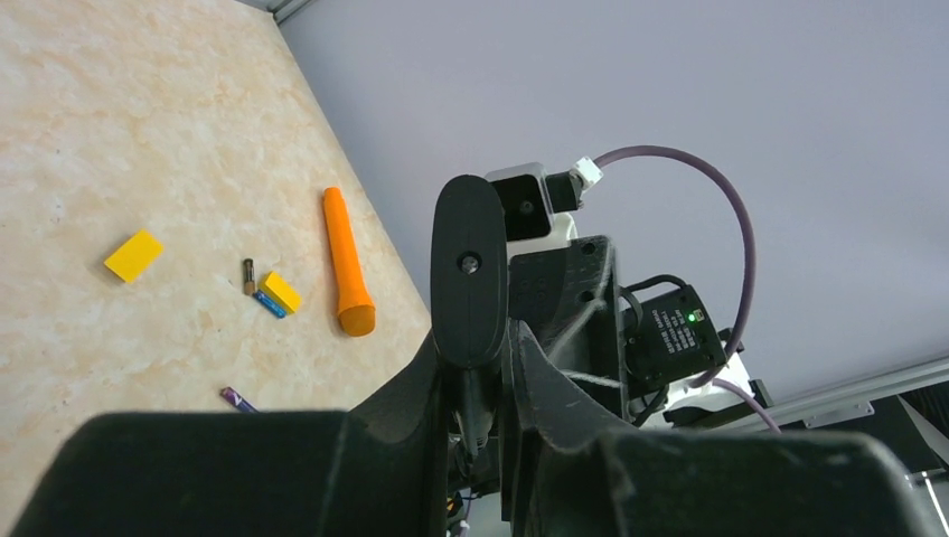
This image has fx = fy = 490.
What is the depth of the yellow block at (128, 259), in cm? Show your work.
Real span ~ 4.6 cm
Edges: (116, 273), (152, 236)
Apparent span = sqrt((152 - 116)**2 + (273 - 236)**2) = 52 px
Distance from the camera = focal length * real span / apparent span = 490 * 4.6 / 52 = 43.3 cm
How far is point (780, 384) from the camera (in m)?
0.832
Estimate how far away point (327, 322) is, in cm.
62.4
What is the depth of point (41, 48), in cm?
43.1
